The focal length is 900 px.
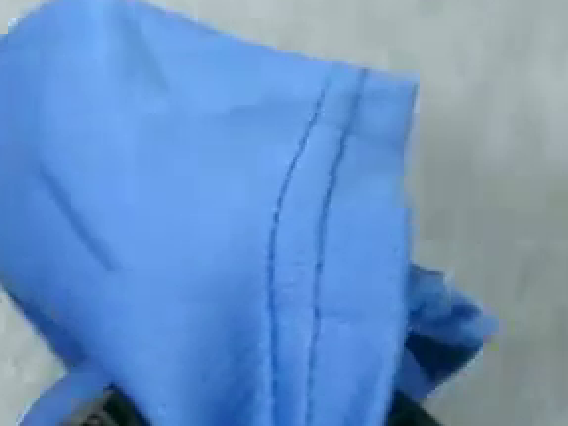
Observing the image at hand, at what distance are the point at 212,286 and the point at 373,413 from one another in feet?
0.081

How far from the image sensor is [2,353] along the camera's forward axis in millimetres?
318

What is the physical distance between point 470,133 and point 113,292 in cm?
23.2

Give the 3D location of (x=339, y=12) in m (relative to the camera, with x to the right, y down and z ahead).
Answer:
(0.021, -0.077, 0.345)

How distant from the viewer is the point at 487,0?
0.339 meters

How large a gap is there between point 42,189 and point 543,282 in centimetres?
22.1

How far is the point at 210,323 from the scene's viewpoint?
0.108m

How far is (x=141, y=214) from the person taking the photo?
0.114 metres

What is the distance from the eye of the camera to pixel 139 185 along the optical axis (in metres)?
0.115

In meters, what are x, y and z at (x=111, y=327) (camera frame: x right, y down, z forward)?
(-0.021, 0.014, 0.112)

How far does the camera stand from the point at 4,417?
310 millimetres

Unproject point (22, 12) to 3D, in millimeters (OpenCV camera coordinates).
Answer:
(-103, -79, 360)

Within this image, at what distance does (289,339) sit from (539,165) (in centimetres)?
23.2

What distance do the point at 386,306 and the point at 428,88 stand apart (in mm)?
235

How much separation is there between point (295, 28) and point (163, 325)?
252 millimetres

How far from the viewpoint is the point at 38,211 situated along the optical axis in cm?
12.2

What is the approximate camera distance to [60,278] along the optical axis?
0.393ft

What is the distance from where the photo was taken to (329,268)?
0.109 m
